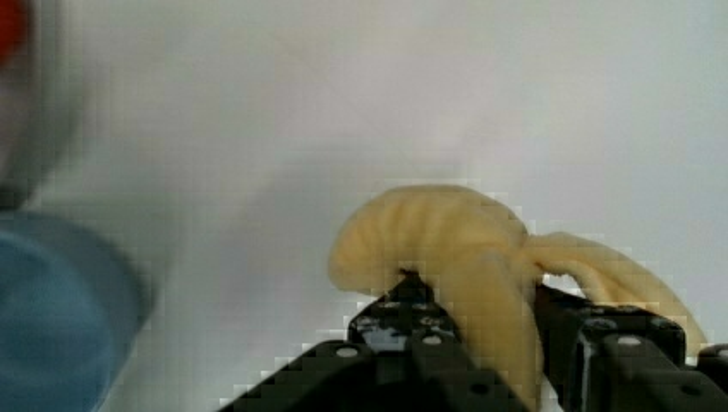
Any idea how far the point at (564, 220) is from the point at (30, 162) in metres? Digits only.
0.285
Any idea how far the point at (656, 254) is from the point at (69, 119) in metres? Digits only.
0.313
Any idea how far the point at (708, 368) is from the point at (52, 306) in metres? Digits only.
0.288
